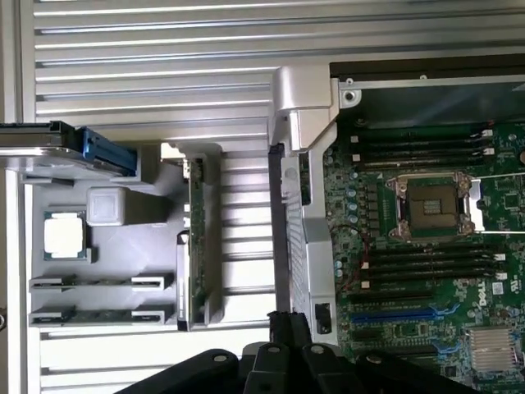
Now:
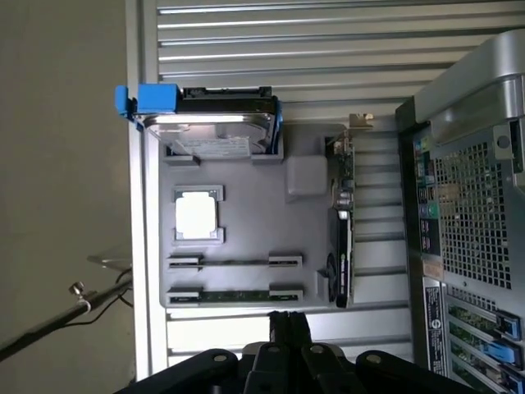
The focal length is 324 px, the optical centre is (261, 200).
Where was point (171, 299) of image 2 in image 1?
[35, 319]
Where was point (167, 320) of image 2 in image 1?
[42, 339]
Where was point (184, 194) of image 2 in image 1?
[53, 215]
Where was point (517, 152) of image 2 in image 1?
[306, 183]
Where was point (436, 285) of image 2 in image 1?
hidden
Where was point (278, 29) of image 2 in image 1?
[155, 50]
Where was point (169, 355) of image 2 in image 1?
[43, 373]
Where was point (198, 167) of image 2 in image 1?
[71, 187]
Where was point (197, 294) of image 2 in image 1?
[60, 314]
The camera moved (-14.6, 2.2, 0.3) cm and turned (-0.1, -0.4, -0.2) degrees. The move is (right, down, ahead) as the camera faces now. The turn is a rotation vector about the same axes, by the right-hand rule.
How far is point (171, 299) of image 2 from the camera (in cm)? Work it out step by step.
Match in image 1: (35, 319)
Lens distortion: small
Without the rotation = (35, 319) rotated by (0.1, 0.4, 0.2) degrees = (38, 317)
Parallax in x = 38 − 171 = -133 px
Pixels from centre = 38 − 261 = -223 px
Depth = (focal length × move right − pixels from centre × move ahead) / parallax = (324 × (-14.6) − (-223) × 0.3) / (-133) = (-4730.4 − (-66.9)) / (-133) = -4663.5 / (-133) = 35.1 cm
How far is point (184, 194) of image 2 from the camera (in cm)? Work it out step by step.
Match in image 1: (53, 215)
Lens distortion: small
Without the rotation = (53, 215) rotated by (0.1, 0.4, 0.2) degrees = (56, 214)
Parallax in x = 56 − 184 = -128 px
Pixels from centre = 56 − 261 = -205 px
Depth = (focal length × move right − pixels from centre × move ahead) / parallax = (324 × (-14.6) − (-205) × 0.3) / (-128) = (-4730.4 − (-61.5)) / (-128) = -4668.9 / (-128) = 36.5 cm
